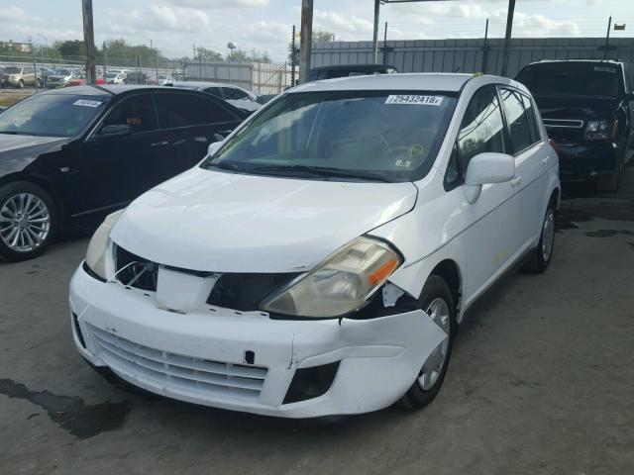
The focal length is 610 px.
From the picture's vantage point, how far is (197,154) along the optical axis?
701 centimetres

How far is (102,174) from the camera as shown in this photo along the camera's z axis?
6.10 meters

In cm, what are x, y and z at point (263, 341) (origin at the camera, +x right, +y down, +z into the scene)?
(-21, 41, 240)

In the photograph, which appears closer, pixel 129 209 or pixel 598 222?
pixel 129 209

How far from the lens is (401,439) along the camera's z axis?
2.77 metres

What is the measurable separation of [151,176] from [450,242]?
14.1ft

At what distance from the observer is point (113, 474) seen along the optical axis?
255 cm

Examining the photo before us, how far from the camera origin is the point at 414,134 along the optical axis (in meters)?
3.51

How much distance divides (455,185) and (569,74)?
267 inches

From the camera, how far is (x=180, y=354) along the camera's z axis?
252 cm

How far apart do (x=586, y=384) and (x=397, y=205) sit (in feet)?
4.85

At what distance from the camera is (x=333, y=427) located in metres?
2.85

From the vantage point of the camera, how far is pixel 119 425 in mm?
2928

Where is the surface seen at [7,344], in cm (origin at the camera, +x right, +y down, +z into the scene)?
(-193, 67, 382)

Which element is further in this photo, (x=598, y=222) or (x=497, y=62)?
(x=497, y=62)

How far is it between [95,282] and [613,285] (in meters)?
3.96

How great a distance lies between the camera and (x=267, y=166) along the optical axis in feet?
12.0

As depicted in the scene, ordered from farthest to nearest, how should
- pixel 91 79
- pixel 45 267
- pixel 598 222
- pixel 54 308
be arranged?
pixel 91 79, pixel 598 222, pixel 45 267, pixel 54 308

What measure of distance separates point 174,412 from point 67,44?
63.1 metres

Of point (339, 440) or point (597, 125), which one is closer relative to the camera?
point (339, 440)

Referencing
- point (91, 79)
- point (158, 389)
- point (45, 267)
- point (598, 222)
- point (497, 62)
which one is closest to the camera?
point (158, 389)

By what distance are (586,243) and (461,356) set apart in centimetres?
322

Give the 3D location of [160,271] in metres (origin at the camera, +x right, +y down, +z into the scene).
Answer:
(-0.68, 0.15, 2.65)
